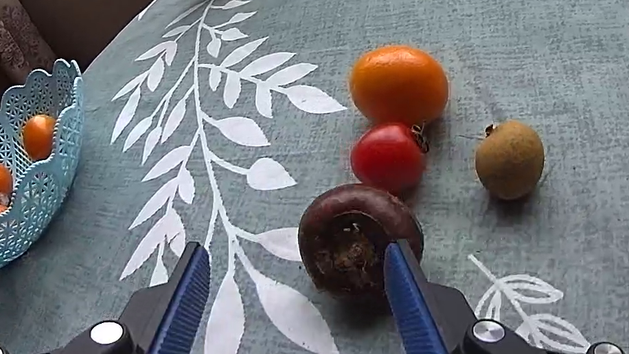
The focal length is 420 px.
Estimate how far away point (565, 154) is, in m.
0.14
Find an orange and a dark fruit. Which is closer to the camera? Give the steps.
Orange: pixel (396, 84), depth ~ 17.0 cm
Dark fruit: pixel (347, 229), depth ~ 13.8 cm
Comparison: 13.8 < 17.0
Closer: dark fruit
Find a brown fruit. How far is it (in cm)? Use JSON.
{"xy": [511, 152], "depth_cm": 13.0}
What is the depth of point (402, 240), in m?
0.12
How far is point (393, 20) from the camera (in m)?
0.24
